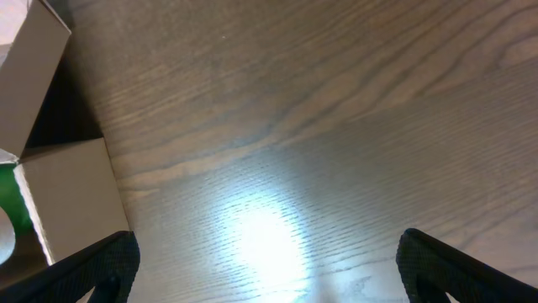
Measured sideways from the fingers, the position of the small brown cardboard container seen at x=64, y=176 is 17.5 centimetres to the left.
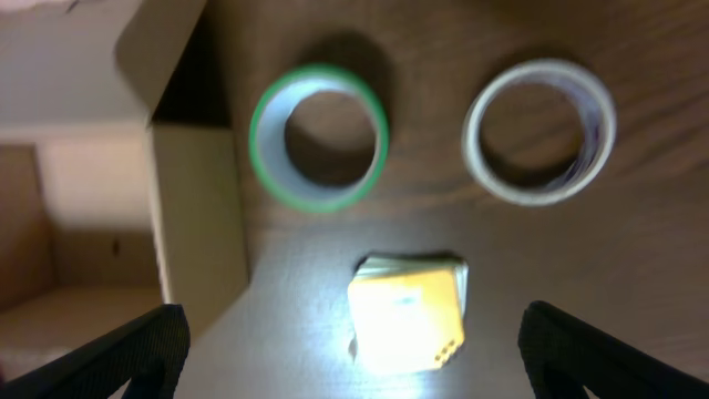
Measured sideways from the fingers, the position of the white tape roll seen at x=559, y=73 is 13.1 centimetres to the right.
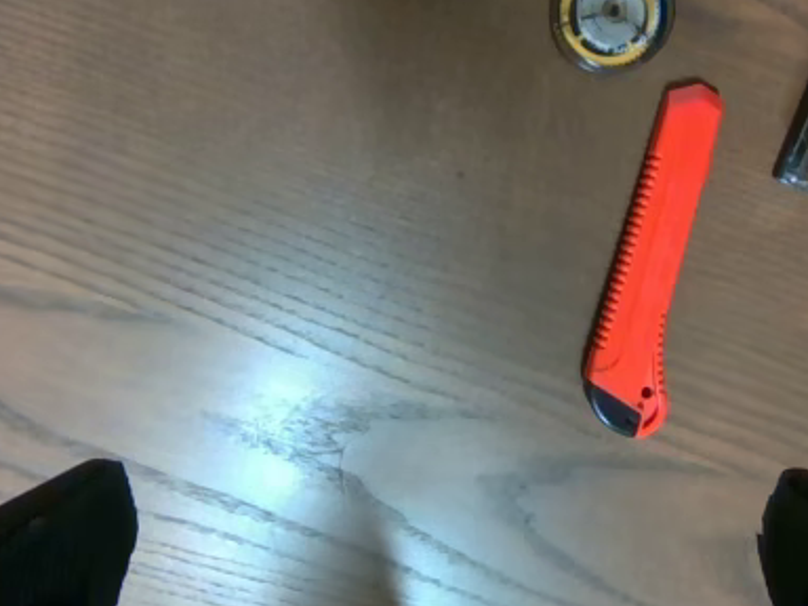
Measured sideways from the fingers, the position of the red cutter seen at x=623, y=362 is 7.5 centimetres to the right.
